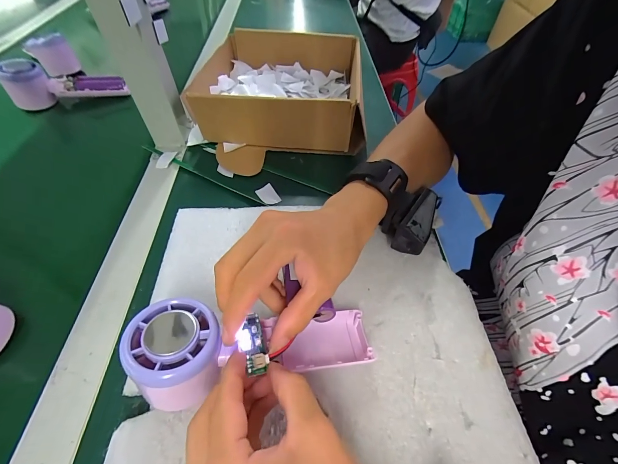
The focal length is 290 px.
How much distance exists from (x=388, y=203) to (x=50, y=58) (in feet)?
2.03

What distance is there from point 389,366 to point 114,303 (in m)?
0.24

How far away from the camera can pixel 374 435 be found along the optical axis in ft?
0.65

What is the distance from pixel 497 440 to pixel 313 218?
195 millimetres

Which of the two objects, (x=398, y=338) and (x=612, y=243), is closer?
(x=612, y=243)

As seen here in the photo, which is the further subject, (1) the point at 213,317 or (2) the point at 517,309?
(2) the point at 517,309

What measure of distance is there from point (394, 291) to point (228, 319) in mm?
153

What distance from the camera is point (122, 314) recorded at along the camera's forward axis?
25.3cm

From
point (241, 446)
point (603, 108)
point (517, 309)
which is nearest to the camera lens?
point (241, 446)

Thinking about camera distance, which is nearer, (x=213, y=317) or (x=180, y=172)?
(x=213, y=317)

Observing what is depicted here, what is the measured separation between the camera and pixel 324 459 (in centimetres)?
13.3

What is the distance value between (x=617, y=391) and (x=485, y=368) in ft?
0.24

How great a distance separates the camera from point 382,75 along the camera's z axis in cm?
120.9

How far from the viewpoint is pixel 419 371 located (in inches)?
8.70

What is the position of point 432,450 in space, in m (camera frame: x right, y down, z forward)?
(0.081, 0.144, 0.192)

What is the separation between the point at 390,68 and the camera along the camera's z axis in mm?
1190

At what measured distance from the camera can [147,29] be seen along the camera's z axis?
306mm

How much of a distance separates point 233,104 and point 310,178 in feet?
0.41

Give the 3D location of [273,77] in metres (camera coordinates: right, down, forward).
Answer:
(-0.056, -0.246, 0.464)

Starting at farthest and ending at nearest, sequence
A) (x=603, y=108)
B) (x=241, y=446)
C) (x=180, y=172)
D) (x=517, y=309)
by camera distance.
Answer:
(x=180, y=172), (x=517, y=309), (x=603, y=108), (x=241, y=446)

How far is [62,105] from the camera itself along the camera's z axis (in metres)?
0.48

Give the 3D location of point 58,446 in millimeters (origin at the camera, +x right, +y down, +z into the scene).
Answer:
(-170, 146, 197)

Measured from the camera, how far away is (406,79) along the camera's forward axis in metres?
1.34
